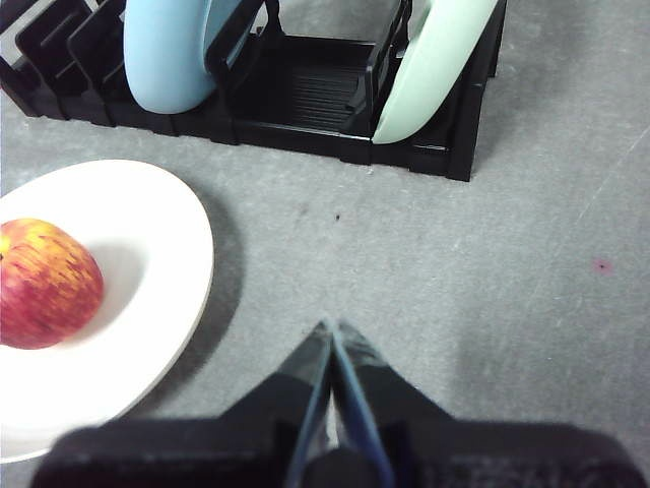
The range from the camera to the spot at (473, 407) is 23.1 centimetres.
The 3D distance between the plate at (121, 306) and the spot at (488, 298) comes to 22.4 centimetres.
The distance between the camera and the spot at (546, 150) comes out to 30.9 centimetres.
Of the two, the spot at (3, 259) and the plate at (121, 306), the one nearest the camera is the spot at (3, 259).
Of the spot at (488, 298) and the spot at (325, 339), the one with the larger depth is the spot at (488, 298).
